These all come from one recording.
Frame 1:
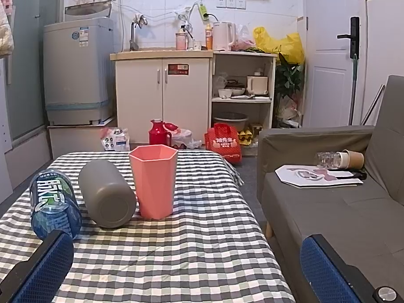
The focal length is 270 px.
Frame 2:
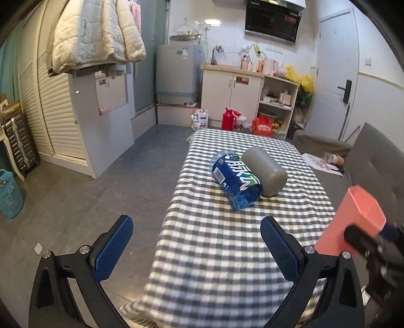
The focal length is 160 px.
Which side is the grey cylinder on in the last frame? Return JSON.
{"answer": "right"}
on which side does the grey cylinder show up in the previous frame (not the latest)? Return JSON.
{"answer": "left"}
